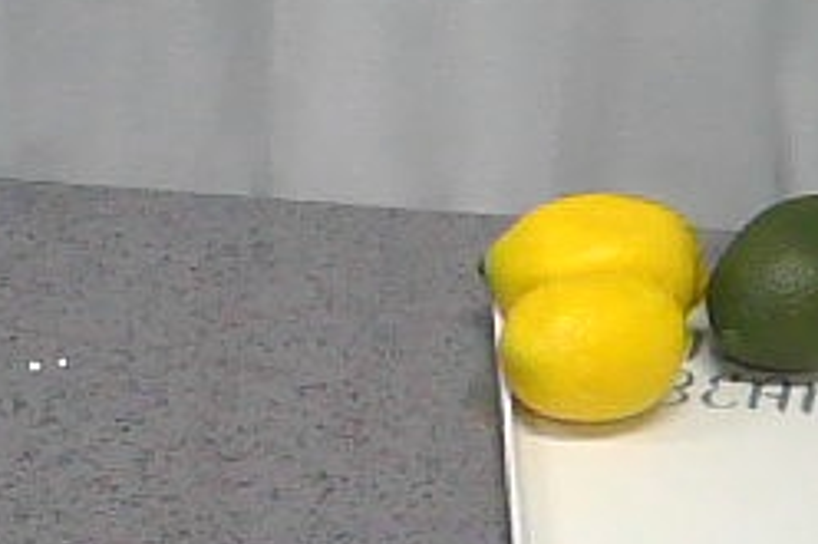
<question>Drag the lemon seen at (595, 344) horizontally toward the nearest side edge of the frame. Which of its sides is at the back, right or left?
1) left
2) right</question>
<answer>1</answer>
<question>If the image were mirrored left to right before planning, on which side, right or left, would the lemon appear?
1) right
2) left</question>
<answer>2</answer>
